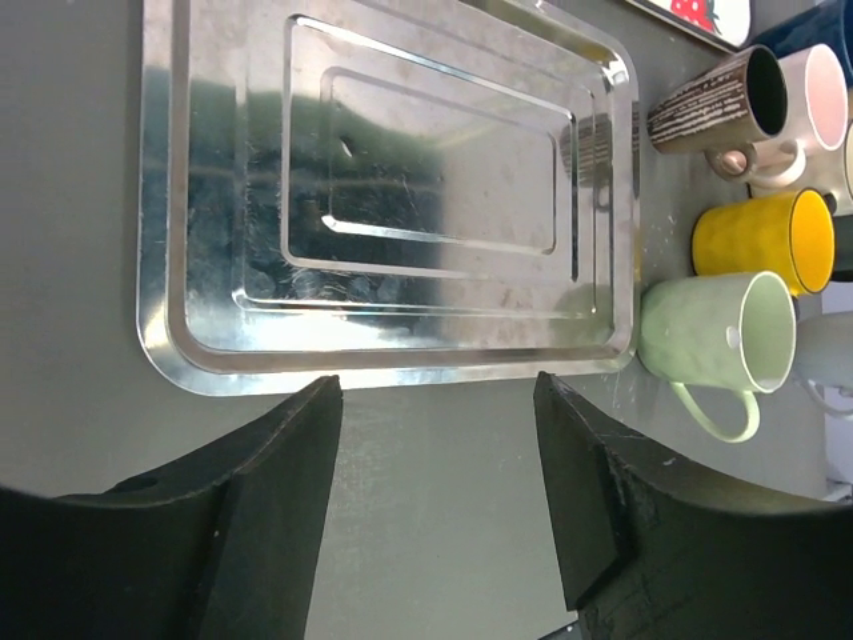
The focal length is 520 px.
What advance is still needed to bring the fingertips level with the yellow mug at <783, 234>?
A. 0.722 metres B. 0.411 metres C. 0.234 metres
C
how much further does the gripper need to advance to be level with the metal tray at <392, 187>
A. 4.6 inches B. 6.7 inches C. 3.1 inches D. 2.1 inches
B
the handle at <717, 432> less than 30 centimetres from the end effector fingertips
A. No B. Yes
A
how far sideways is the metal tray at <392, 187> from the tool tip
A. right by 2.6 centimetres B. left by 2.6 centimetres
B
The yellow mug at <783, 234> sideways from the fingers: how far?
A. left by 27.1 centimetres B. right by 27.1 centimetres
B
